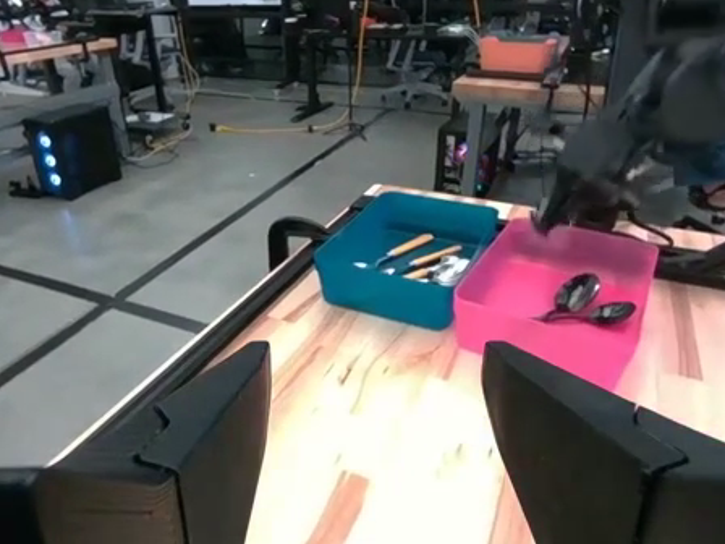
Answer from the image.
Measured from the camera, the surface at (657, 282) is 72.5 cm away.
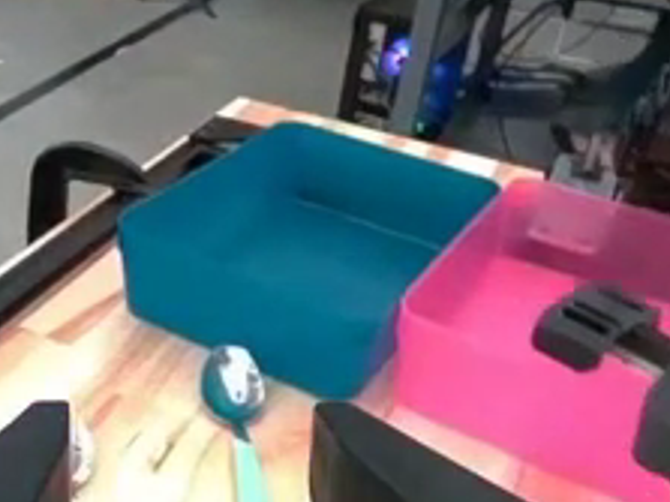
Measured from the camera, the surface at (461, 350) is 55.0 cm away.
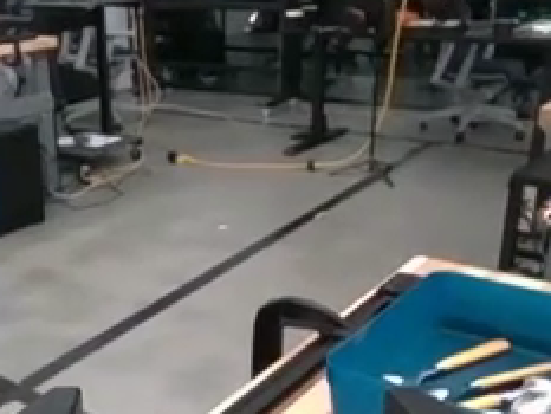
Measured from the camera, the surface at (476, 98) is 527.2 cm away.
